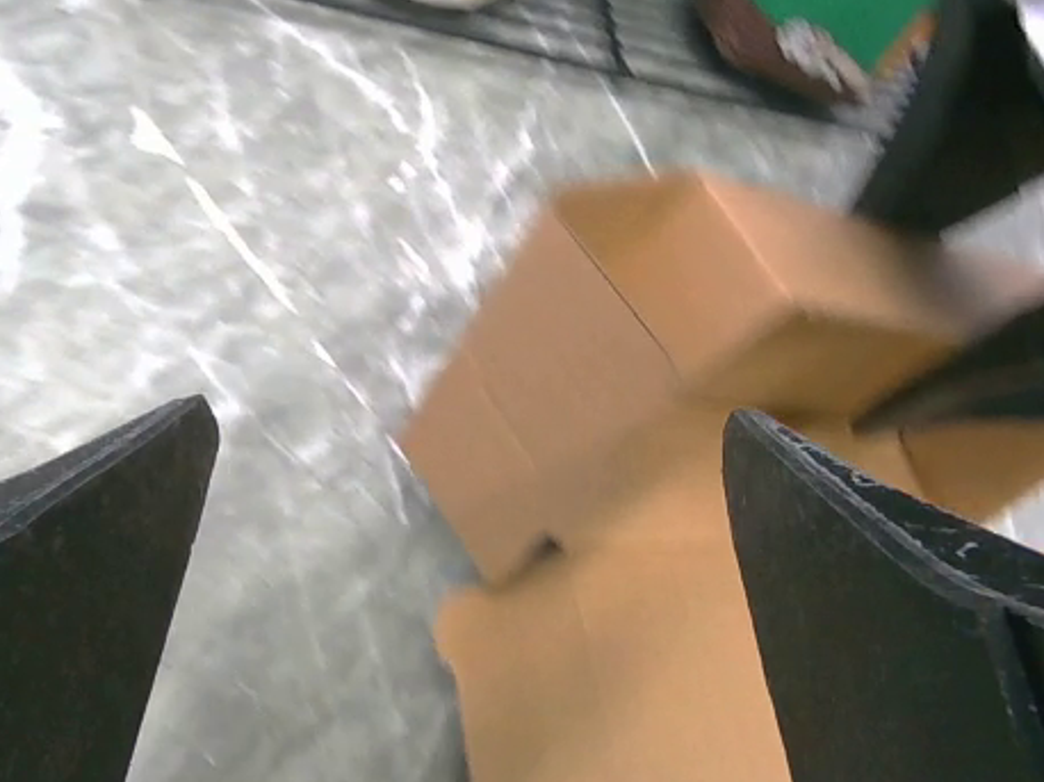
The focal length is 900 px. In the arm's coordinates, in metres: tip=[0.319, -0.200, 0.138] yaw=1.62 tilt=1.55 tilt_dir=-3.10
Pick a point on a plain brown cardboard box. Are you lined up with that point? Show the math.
Plain brown cardboard box: at (655, 297)
Going straight down, the gripper lands at: (330, 654)
Error right in the picture ≈ 0.053 m
Error up in the picture ≈ 0.059 m
Picture right, in the arm's axes = (cos(yaw), sin(yaw)) = (cos(1.62), sin(1.62)) = (-0.049, 0.999)
Picture up, in the arm's axes = (-sin(yaw), cos(yaw)) = (-0.999, -0.049)
Move = error right × picture right + error up × picture up = 0.053 × (-0.049, 0.999) + 0.059 × (-0.999, -0.049) = (-0.062, 0.050) m
Target = tip + move = (0.319, -0.200) + (-0.062, 0.050) = (0.257, -0.150) m
Distance to move = √((-0.062)² + 0.050²) = 0.080 m
Lined up (within 0.02 m)? 0.080 ≥ 0.02, so no
